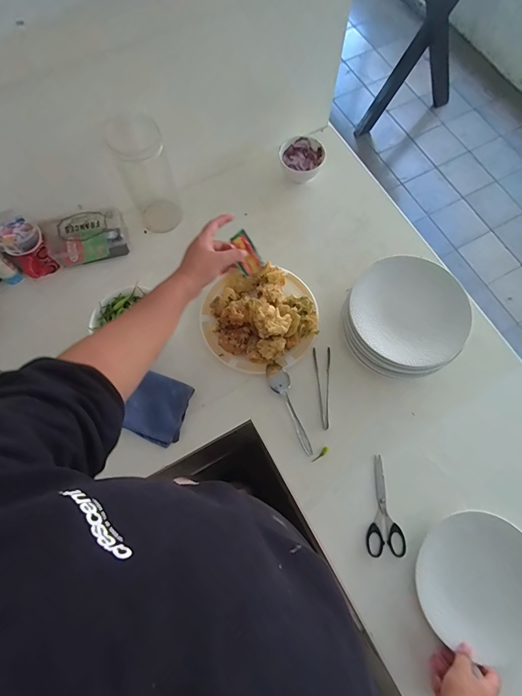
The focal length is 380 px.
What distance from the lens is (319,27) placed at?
2.307 ft

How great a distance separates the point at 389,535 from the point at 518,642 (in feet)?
0.738

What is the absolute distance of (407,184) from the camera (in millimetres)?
1933

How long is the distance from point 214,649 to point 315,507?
0.463 m

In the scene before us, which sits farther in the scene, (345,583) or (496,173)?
(496,173)

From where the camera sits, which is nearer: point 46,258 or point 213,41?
point 213,41

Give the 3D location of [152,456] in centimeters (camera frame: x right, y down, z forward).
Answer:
(-18.9, 18.8, 65.2)

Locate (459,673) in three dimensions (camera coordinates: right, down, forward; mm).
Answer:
(269, 443, 510)

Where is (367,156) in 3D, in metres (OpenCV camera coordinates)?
(0.591, -1.066, 2.091)

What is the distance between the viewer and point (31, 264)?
2.339ft

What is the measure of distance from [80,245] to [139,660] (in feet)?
2.351

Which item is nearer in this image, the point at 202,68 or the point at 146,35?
the point at 146,35

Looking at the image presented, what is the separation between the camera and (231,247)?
59.0cm

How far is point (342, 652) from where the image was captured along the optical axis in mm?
263

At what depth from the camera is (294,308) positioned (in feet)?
2.257

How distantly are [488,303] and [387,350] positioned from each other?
4.466 ft

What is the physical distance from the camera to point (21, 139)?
577mm

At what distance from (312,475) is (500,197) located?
6.250 feet

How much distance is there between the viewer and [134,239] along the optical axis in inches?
31.40

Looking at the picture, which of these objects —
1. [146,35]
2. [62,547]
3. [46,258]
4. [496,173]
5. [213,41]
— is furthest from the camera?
[496,173]

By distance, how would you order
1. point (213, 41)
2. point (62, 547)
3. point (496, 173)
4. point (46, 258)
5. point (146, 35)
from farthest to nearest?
point (496, 173), point (46, 258), point (213, 41), point (146, 35), point (62, 547)

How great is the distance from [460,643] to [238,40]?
3.448 ft

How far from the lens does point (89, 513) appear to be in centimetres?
23.2
